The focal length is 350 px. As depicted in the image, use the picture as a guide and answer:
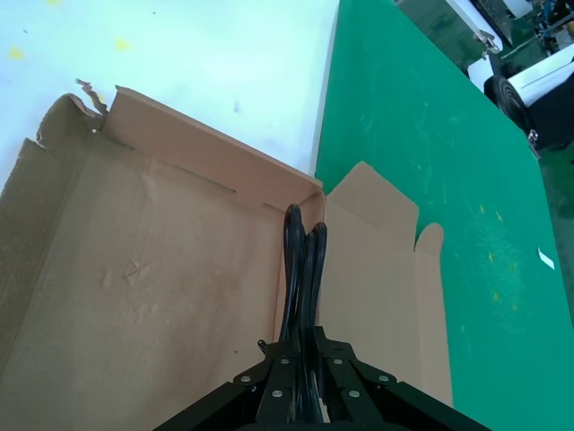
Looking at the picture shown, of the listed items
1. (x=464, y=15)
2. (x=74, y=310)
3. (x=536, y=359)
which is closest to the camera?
(x=74, y=310)

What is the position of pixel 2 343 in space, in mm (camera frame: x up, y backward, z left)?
(-68, -187, 154)

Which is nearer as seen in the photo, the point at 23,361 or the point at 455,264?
the point at 23,361

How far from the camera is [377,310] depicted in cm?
32.2

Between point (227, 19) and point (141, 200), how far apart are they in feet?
0.785

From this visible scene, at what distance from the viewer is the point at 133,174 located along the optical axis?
26.1 centimetres

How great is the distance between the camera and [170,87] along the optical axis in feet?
1.024

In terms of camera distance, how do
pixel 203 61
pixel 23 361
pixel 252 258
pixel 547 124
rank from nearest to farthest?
pixel 23 361 < pixel 252 258 < pixel 203 61 < pixel 547 124

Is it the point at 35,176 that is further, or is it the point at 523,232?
the point at 523,232

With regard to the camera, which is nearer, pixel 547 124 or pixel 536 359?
pixel 536 359

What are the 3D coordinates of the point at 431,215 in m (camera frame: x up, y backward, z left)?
(0.002, -0.465, -0.190)

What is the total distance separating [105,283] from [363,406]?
19.7 cm

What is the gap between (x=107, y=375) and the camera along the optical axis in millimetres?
216

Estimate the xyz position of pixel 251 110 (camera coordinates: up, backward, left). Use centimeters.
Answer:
(10.9, -35.9, 3.8)

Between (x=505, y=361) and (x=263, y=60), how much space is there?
487 mm

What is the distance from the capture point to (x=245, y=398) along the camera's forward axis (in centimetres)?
10.4

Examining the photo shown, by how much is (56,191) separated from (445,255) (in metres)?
0.426

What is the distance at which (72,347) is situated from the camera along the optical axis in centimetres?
21.0

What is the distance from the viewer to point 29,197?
0.198 m

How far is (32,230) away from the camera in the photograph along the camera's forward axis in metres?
0.203

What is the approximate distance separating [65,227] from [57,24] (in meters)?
0.165

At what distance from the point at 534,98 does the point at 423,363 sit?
7.877 feet

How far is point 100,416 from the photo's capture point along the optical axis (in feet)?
0.682
